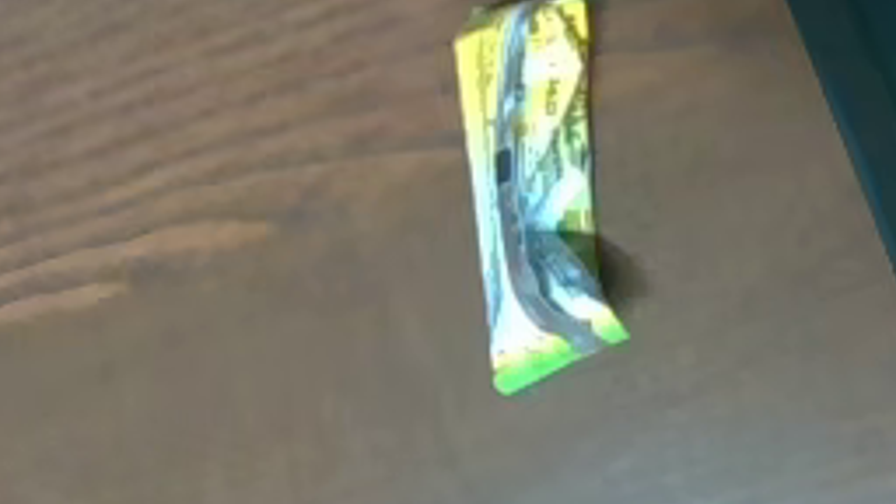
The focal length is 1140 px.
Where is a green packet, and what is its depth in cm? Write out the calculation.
Position in the image: (519, 47)
Edges: (519, 4), (561, 369)
Size in pixels = √((561 - 519)² + (369 - 4)²) = 367 px
Physical size ≈ 11.3 cm
Distance = focal length · physical size / size in pixels = 1140 · 11.3 / 367 = 35.1 cm
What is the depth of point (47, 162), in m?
0.406
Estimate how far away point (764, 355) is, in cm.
36.2
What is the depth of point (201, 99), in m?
0.396
